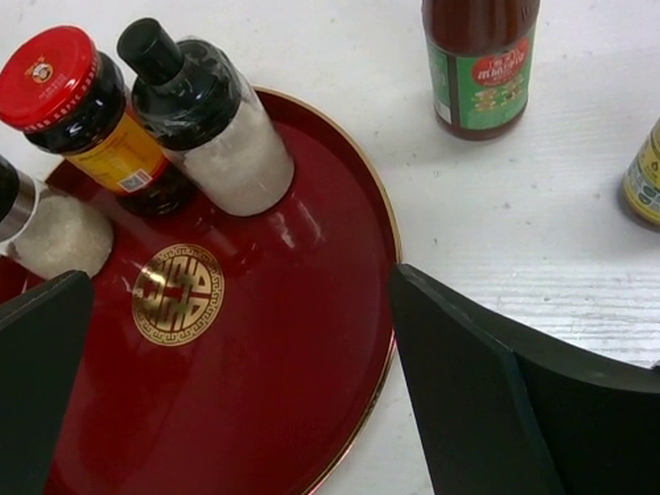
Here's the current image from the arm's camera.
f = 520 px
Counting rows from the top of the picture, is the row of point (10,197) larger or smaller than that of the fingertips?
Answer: Smaller.
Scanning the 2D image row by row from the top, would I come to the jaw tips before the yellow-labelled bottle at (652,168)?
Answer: No.
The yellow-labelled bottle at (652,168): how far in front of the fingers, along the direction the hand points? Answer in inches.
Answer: Approx. 3.1 inches.
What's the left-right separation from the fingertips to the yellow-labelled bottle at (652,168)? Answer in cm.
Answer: Right by 18.1 centimetres.
